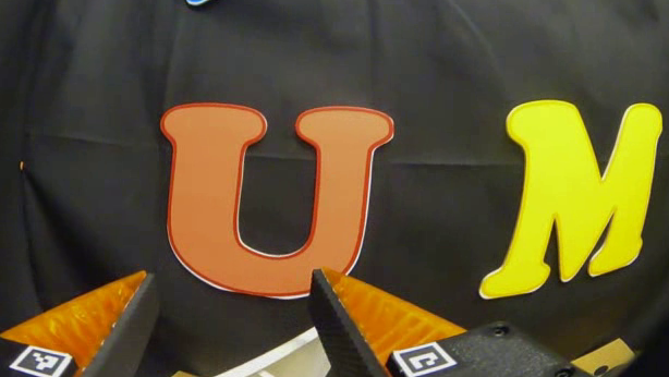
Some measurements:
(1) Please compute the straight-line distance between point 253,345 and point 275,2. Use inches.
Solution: 22.1 inches.
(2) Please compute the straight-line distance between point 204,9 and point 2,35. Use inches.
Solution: 13.7 inches.
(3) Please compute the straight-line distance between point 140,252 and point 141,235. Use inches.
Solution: 1.2 inches.
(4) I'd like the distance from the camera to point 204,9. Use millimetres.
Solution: 426 millimetres.
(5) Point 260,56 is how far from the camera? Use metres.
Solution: 0.427 metres.
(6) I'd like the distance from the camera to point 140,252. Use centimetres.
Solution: 44.1 centimetres.
